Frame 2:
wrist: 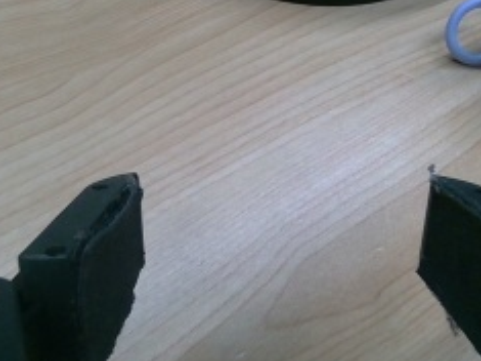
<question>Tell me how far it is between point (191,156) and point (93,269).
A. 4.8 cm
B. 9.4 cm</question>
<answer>B</answer>
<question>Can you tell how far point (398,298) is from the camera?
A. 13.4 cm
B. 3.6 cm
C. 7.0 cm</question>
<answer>A</answer>
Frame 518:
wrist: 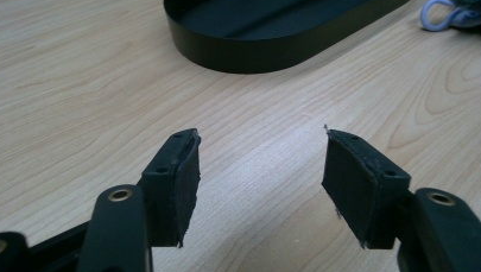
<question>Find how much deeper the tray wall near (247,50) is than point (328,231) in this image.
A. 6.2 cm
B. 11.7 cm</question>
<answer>A</answer>
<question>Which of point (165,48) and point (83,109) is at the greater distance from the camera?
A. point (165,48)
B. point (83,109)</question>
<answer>A</answer>
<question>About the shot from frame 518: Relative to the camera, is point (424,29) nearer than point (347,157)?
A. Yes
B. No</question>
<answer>B</answer>
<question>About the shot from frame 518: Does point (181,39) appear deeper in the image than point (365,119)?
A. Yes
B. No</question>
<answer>A</answer>
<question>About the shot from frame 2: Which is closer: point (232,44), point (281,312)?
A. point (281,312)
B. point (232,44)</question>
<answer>A</answer>
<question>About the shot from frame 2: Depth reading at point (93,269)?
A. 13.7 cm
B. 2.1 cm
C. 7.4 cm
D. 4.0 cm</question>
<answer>C</answer>
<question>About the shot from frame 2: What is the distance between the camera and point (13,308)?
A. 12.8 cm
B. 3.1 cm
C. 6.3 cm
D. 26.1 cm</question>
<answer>C</answer>
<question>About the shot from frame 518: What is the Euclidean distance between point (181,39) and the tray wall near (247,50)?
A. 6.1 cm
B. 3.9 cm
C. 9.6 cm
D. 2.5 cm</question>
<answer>A</answer>
